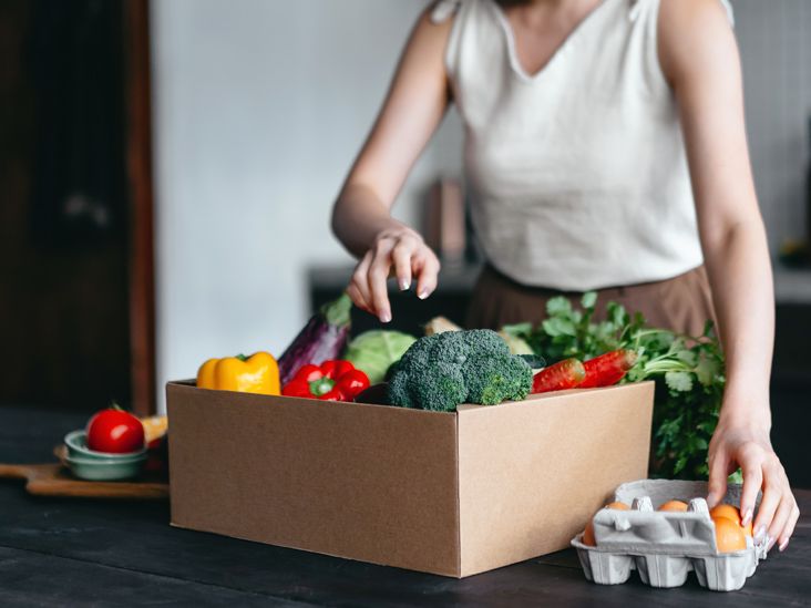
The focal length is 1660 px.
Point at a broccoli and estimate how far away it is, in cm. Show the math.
Position in the image: (458, 372)
Endpoints: (389, 378), (529, 366)
Apparent size = √((529 - 389)² + (378 - 366)²) = 141 px
True size ≈ 12.4 cm
Distance = focal length × true size / apparent size = 1660 × 12.4 / 141 = 146.0 cm
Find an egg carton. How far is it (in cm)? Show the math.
Position in the image: (665, 539)
Endpoints: (574, 537), (765, 548)
Apparent size = √((765 - 574)² + (548 - 537)²) = 191 px
True size ≈ 16.3 cm
Distance = focal length × true size / apparent size = 1660 × 16.3 / 191 = 141.7 cm
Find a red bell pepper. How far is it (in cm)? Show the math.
Position in the image: (327, 381)
Endpoints: (285, 384), (368, 379)
Apparent size = √((368 - 285)² + (384 - 379)²) = 83 px
True size ≈ 8.3 cm
Distance = focal length × true size / apparent size = 1660 × 8.3 / 83 = 166.0 cm
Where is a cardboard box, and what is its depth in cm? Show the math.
Position in the image: (403, 472)
Endpoints: (171, 475), (646, 472)
Apparent size = √((646 - 171)² + (475 - 472)²) = 475 px
True size ≈ 43.5 cm
Distance = focal length × true size / apparent size = 1660 × 43.5 / 475 = 152.0 cm
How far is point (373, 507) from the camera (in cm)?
150.1
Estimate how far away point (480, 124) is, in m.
2.196
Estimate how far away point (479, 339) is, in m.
1.502
